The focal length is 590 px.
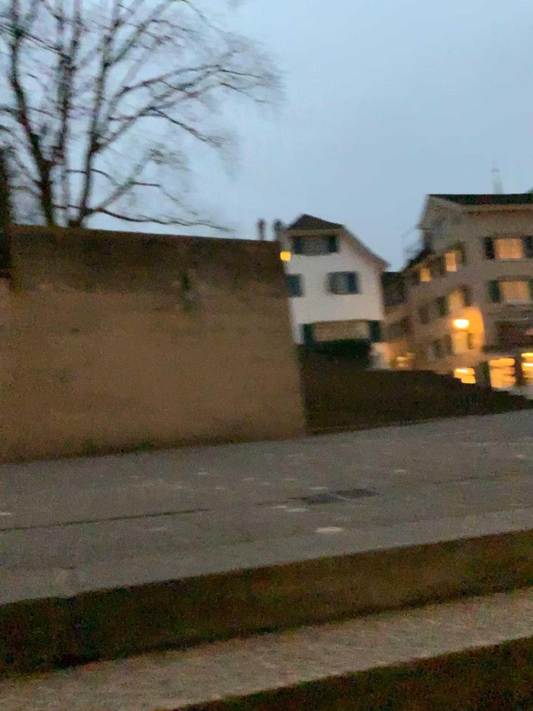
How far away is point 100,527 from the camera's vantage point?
273 cm

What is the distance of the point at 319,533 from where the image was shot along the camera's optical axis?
6.12ft

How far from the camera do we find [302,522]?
87.0 inches

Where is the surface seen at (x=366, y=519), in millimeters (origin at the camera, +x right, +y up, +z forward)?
(356, -603, 2086)

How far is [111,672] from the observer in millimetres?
1323

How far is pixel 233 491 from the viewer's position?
143 inches

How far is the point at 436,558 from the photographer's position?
1.73 metres

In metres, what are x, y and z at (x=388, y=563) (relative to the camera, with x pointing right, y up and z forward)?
(0.35, -0.61, 1.68)

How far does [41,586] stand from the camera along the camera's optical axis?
4.90 ft

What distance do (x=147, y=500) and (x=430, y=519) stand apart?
1.98 m

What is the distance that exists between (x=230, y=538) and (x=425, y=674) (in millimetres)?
744

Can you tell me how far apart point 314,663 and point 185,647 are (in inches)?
13.1

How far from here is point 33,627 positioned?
4.63 feet

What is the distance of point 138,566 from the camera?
5.17ft

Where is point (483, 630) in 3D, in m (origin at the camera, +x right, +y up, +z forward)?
(0.53, -0.68, 1.43)
